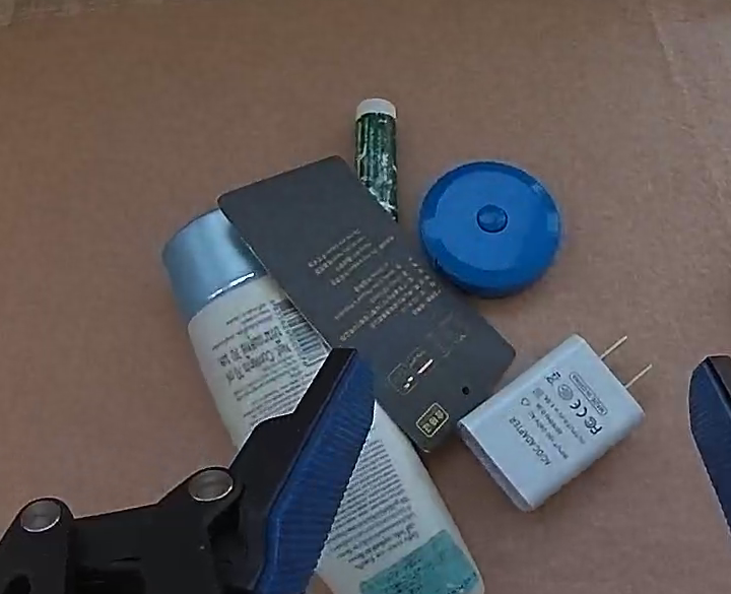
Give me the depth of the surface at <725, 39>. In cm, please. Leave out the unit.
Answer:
25.6
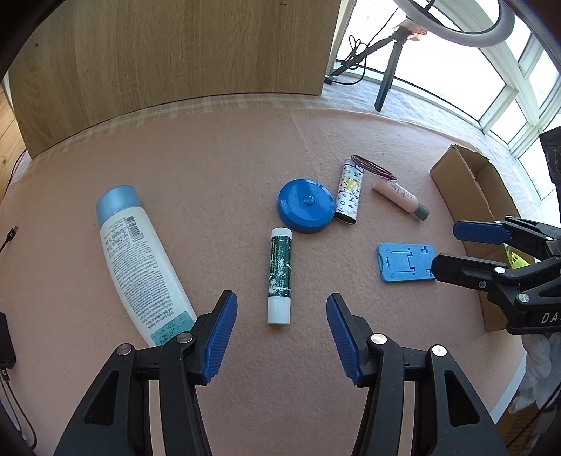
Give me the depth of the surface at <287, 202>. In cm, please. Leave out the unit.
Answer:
17.6
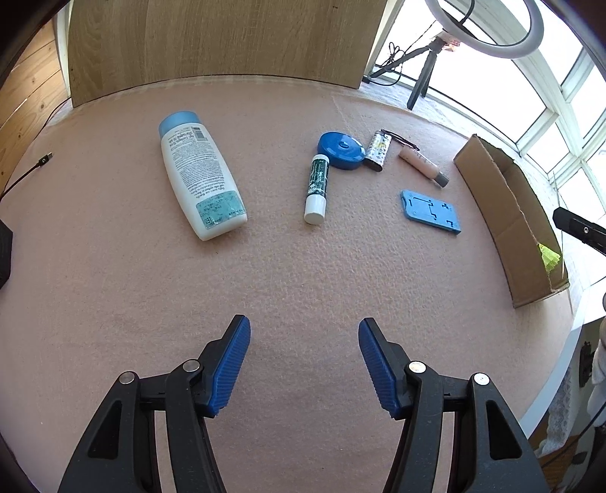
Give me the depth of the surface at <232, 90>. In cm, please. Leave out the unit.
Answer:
25.3
